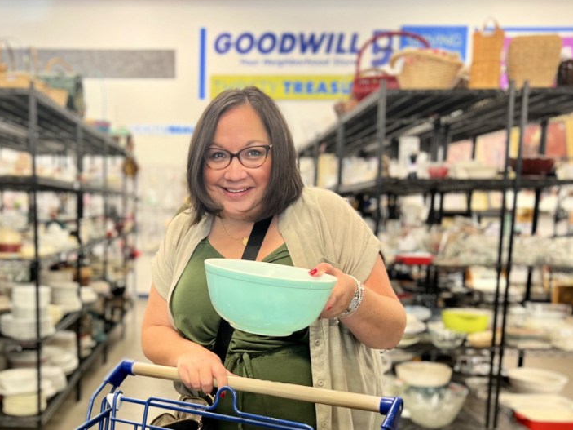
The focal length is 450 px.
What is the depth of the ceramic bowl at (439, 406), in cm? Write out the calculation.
Edge pixels: (401, 394), (468, 394)
True span ≈ 39.7 cm
Apparent span = 468 - 401 = 67 px
Distance from the camera = focal length · true span / apparent span = 450 · 39.7 / 67 = 266.6 cm
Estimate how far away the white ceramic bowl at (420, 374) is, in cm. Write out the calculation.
Edge pixels: (395, 373), (452, 373)
True span ≈ 35.1 cm
Apparent span = 452 - 395 = 57 px
Distance from the camera = focal length · true span / apparent span = 450 · 35.1 / 57 = 277.1 cm
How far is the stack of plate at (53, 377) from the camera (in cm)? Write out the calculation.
Edge pixels: (41, 366), (66, 385)
True span ≈ 21.0 cm
Apparent span = √((66 - 41)² + (385 - 366)²) = 31 px
Distance from the camera = focal length · true span / apparent span = 450 · 21.0 / 31 = 304.8 cm
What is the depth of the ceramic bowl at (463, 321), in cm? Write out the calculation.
Edge pixels: (441, 319), (491, 319)
True span ≈ 31.1 cm
Apparent span = 491 - 441 = 50 px
Distance from the camera = focal length · true span / apparent span = 450 · 31.1 / 50 = 279.9 cm
